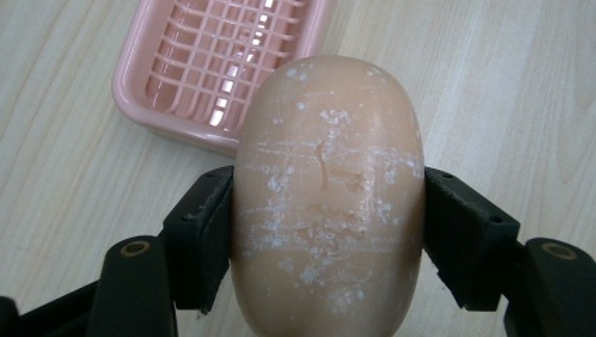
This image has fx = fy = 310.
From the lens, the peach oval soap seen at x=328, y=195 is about 7.4 cm away.
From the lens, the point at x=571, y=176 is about 16.7 cm away.
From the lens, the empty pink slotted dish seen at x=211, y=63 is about 15.9 cm away.
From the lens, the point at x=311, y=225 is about 7.4 cm away.
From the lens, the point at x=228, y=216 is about 8.4 cm away.
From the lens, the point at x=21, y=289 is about 16.1 cm away.
